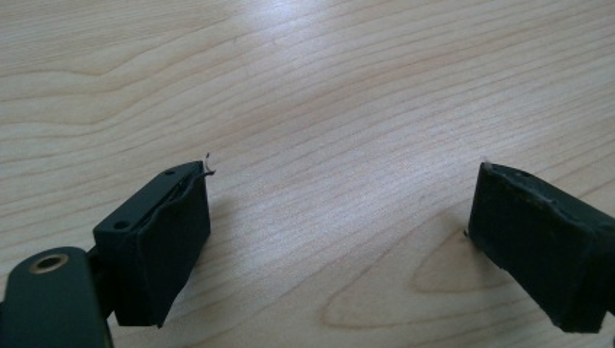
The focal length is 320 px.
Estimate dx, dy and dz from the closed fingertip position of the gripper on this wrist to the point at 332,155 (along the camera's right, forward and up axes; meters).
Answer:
(-0.001, 0.003, 0.013)

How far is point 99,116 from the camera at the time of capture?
124mm

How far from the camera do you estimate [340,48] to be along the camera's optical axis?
0.138 meters

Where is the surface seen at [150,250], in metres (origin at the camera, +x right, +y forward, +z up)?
(-0.032, 0.064, -0.016)

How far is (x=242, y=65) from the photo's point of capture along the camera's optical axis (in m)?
0.135

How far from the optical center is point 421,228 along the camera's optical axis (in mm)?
103

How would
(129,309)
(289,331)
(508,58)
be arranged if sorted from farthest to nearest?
(508,58), (289,331), (129,309)

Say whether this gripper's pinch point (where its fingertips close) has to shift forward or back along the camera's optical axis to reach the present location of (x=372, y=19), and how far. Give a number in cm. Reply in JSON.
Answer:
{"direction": "forward", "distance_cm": 3.3}

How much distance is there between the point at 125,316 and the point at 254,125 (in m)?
0.076

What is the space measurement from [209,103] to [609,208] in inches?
5.79

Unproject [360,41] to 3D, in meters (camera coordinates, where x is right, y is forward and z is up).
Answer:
(0.024, 0.140, 0.059)

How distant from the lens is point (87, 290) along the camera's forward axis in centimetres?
5.3

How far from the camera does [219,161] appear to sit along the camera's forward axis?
11.5 centimetres

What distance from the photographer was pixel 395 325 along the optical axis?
0.091m

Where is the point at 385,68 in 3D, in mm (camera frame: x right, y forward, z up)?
(34, 133, 44)

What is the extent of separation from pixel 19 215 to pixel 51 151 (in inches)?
0.99

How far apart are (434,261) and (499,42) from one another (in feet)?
0.341

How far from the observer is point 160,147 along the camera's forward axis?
0.387ft

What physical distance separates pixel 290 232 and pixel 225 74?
74 millimetres

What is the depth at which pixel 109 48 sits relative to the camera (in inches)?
5.52

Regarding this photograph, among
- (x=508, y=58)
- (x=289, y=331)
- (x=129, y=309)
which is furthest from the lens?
(x=508, y=58)

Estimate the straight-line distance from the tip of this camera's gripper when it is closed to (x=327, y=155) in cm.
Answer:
1.4

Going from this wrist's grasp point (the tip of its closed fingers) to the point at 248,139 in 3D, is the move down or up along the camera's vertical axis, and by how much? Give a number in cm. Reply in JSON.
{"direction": "up", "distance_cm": 1.9}

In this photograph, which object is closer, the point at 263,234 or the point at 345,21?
the point at 263,234

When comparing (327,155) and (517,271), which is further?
(327,155)

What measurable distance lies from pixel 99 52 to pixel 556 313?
0.182 metres
